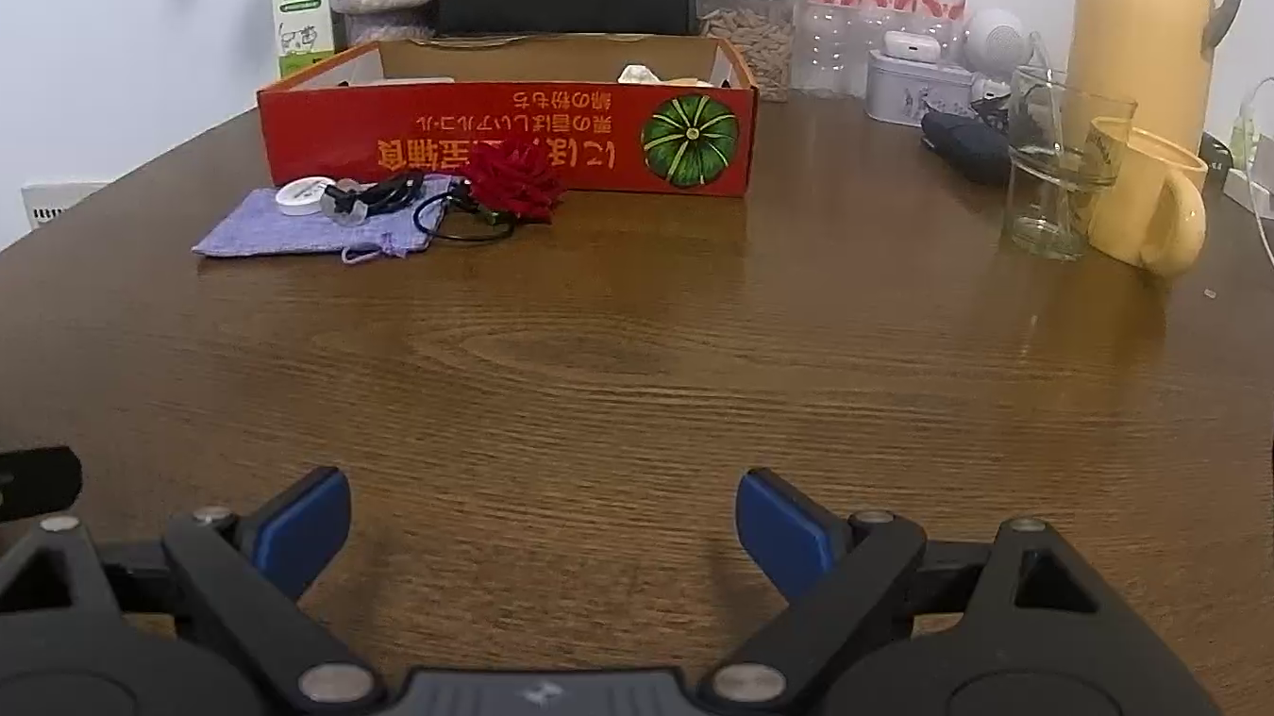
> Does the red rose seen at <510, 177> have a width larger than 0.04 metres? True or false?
True
